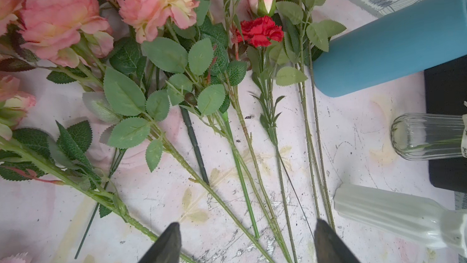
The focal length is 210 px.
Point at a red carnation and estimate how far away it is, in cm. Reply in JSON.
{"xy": [259, 30], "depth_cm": 28.9}
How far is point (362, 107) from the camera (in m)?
0.466
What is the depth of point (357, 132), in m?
0.449
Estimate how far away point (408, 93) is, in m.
0.560
